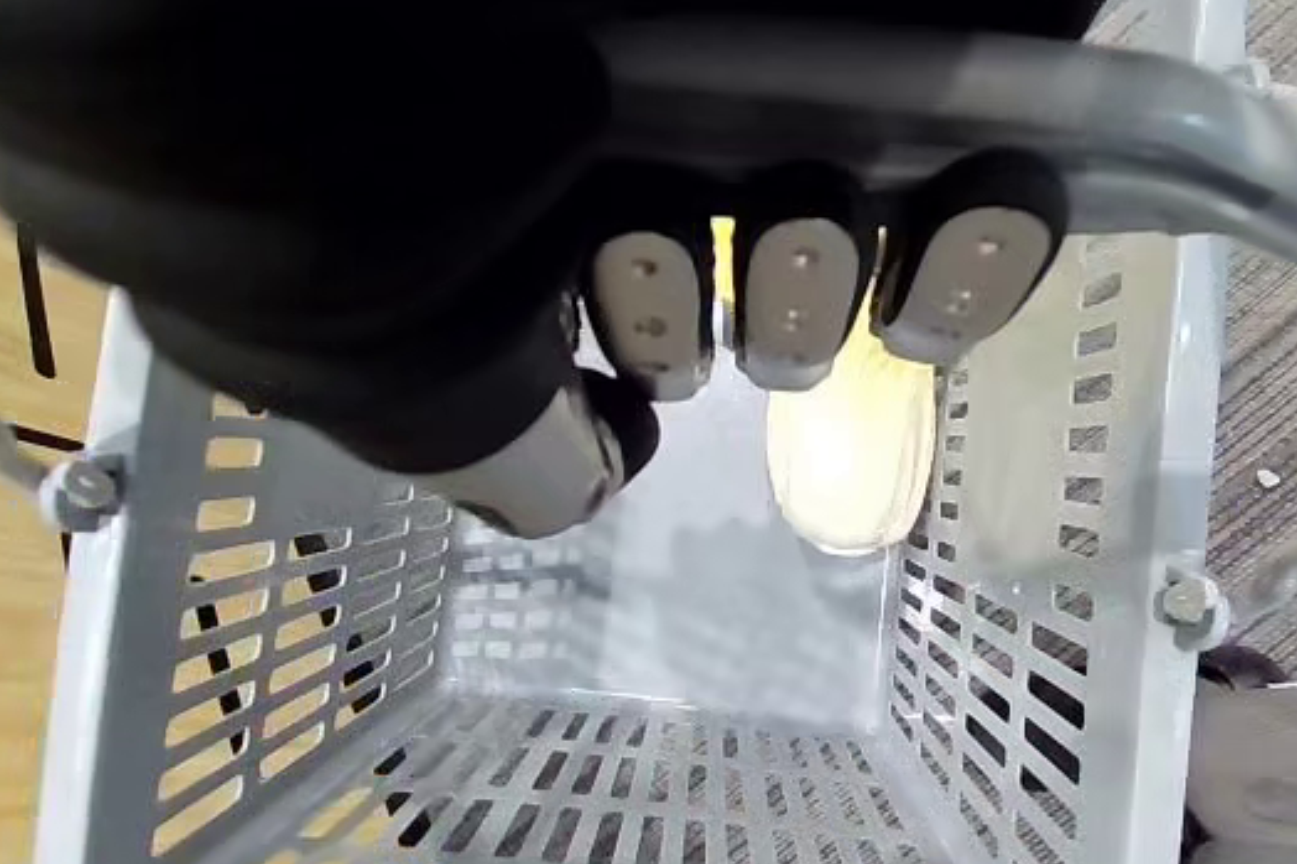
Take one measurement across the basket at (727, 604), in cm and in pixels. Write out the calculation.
Real size ~ 24.0 cm
Opposite edges: (67, 606), (1153, 604)
Apparent size = sqrt((1153 - 67)**2 + (606 - 604)**2) = 1086 px
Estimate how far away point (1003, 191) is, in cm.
6.8
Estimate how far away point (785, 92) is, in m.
0.06
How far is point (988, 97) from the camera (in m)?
0.06
